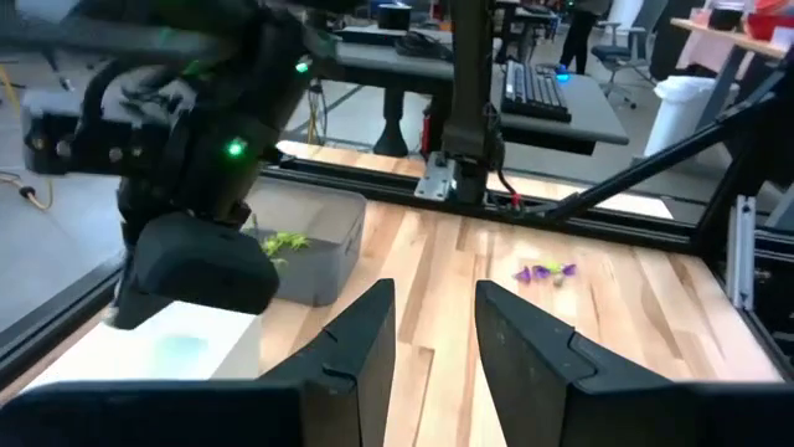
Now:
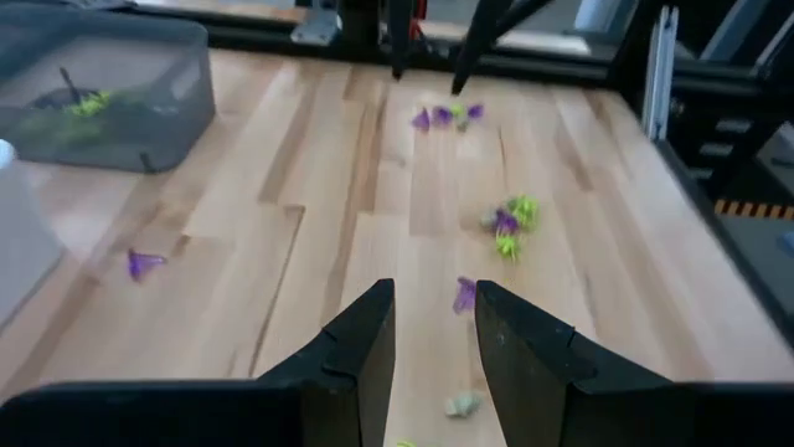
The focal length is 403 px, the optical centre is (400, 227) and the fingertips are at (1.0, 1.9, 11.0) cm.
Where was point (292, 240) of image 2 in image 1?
[426, 379]
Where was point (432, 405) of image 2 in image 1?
out of view
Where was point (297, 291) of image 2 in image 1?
[433, 424]
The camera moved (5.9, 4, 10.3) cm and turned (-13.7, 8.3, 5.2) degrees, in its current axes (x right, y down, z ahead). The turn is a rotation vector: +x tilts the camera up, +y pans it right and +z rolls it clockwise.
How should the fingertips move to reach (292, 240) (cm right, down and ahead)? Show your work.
Same point in image 1: (426, 379)
Lens distortion: small
Corrected for the turn = (426, 379) rotated by (13.7, -8.3, -5.2) degrees = (376, 276)
Shift in x = 376 - 292 = 84 px
Pixels from centre = 376 - 400 = -24 px
Depth = (focal length * move right - pixels from centre * move ahead) / shift = (403 * 5.9 - (-24) * 10.3) / 84 = (2377.7 - (-247.2)) / 84 = 2624.9 / 84 = 31.2 cm
Right of the camera = (x - centre x) * depth / focal length = (292 - 400) * 31.2 / 403 = -8.4 cm
Down from the camera = (y - centre y) * depth / focal length = (240 - 227) * 31.2 / 403 = 1.0 cm
From the fingertips = (right, down, depth) - fingertips = (-8.4, 1.0, 31.2) - (1.0, 1.9, 11.0) = (-9.4, -0.9, 20.2) cm
If I closed now, would that point be between the fingertips? no
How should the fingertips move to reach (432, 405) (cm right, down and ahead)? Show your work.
Same point in image 1: out of view, so can't triangulate
Depth by eye ≈ 23.4 cm
Right of the camera = (x - centre x) * depth / focal length = (432 - 400) * 23.4 / 403 = 1.9 cm
Down from the camera = (y - centre y) * depth / focal length = (405 - 227) * 23.4 / 403 = 10.3 cm
From the fingertips = (right, down, depth) - fingertips = (1.9, 10.3, 23.4) - (1.0, 1.9, 11.0) = (0.9, 8.4, 12.4) cm
If I closed now, would that point be between the fingertips? no
